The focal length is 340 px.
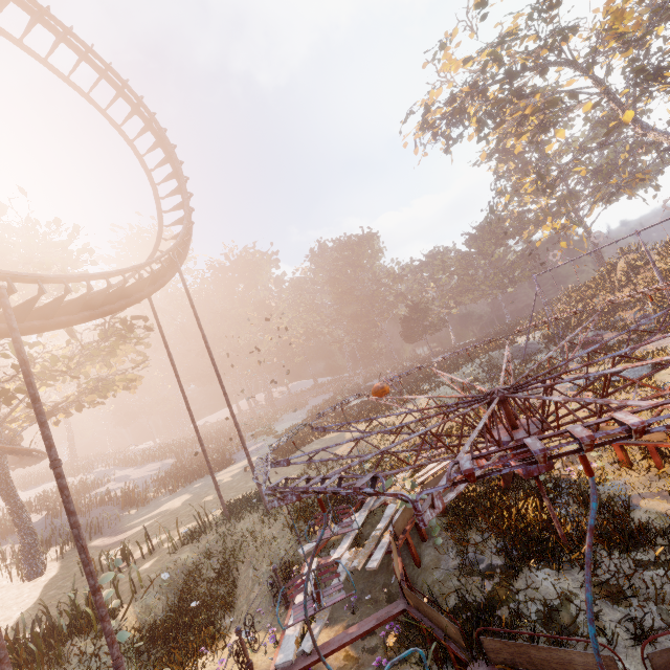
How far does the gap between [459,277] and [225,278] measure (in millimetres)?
47814

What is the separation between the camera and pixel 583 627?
17.2 ft

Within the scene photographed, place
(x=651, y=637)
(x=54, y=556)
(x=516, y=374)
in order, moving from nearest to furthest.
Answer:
(x=651, y=637) < (x=54, y=556) < (x=516, y=374)

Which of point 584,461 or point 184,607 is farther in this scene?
point 184,607

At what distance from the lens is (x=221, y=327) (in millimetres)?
58156

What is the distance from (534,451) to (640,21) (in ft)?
117

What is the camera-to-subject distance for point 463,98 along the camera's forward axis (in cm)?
2630

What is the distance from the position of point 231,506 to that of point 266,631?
23.9ft

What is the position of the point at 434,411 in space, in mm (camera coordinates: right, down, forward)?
(5927, 4561, 19859)

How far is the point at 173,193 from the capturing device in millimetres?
17688

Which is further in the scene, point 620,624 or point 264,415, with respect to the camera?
point 264,415

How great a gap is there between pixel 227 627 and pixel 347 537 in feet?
14.3

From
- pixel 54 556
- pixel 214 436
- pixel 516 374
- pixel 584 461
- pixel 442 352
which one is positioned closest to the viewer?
pixel 584 461

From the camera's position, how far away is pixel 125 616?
998cm

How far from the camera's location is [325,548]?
9992 millimetres

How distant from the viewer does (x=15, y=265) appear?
1633 cm

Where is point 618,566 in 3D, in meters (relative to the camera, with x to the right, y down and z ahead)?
(5.04, 4.12, 5.96)

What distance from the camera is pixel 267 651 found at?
7781 mm

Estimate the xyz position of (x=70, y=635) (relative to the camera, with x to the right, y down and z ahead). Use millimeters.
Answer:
(-7373, 8395, 9344)

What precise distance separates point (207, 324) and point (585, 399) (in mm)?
61236

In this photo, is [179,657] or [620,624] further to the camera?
[179,657]

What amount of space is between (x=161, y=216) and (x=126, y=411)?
50.6m

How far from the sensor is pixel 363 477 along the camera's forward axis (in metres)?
3.12
